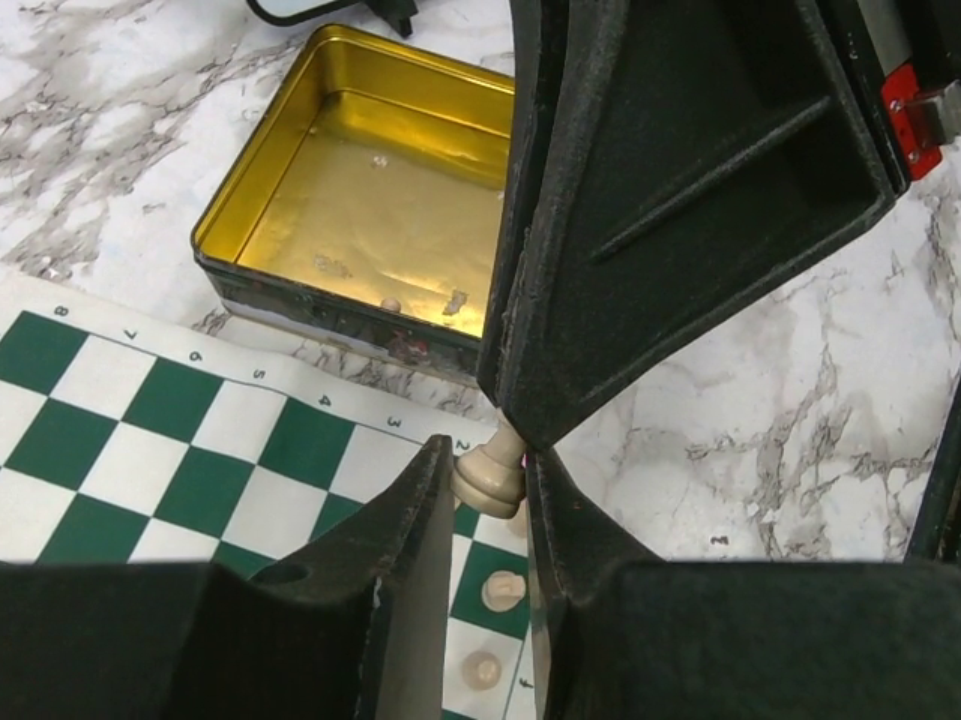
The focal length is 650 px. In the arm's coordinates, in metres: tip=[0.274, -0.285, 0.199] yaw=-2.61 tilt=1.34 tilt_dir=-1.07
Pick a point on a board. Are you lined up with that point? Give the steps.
Board: pixel (102, 438)
Where the gripper would land if lowered vertically: (490, 449)
Error right in the picture ≈ -0.173 m
Error up in the picture ≈ 0.060 m
Picture right, in the arm's axes = (cos(yaw), sin(yaw)) = (cos(-2.61), sin(-2.61)) = (-0.862, -0.507)
Picture up, in the arm's axes = (-sin(yaw), cos(yaw)) = (0.507, -0.862)
Move = error right * picture right + error up * picture up = -0.173 * (-0.862, -0.507) + 0.060 * (0.507, -0.862) = (0.180, 0.036) m
Goal = tip + move = (0.274, -0.285) + (0.180, 0.036) = (0.454, -0.249) m
Length of the move = sqrt(0.180^2 + 0.036^2) = 0.184 m
Lined up (within 0.02 m)? 0.184 >= 0.02, so no
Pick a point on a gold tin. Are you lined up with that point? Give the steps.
Gold tin: pixel (346, 228)
Where the gripper would land if lowered vertically: (490, 449)
Error right in the picture ≈ -0.071 m
Error up in the picture ≈ 0.190 m
Picture right, in the arm's axes = (cos(yaw), sin(yaw)) = (cos(-2.61), sin(-2.61)) = (-0.862, -0.507)
Picture up, in the arm's axes = (-sin(yaw), cos(yaw)) = (0.507, -0.862)
Move = error right * picture right + error up * picture up = -0.071 * (-0.862, -0.507) + 0.190 * (0.507, -0.862) = (0.158, -0.128) m
Goal = tip + move = (0.274, -0.285) + (0.158, -0.128) = (0.432, -0.413) m
Length of the move = sqrt(0.158^2 + (-0.128)^2) = 0.203 m
Lined up (within 0.02 m)? 0.203 >= 0.02, so no
